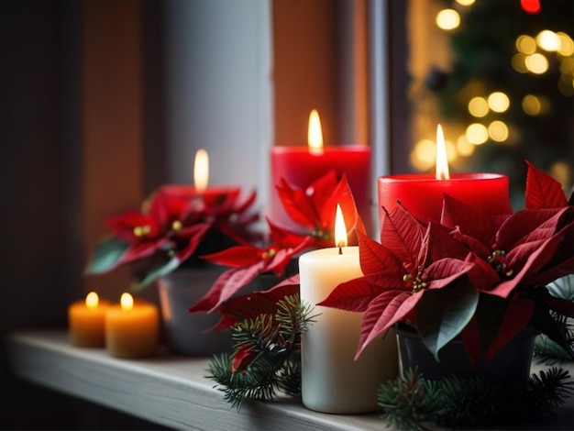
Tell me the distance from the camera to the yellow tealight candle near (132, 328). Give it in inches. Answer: About 47.7 in
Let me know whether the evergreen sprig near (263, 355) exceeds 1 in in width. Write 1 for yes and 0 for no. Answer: 1
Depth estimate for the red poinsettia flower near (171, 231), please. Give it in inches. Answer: About 47.9 in
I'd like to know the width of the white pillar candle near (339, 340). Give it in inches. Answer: About 2.8 in
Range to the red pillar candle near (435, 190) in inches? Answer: About 37.6 in
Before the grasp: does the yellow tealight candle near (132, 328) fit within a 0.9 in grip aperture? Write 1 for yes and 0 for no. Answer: 0
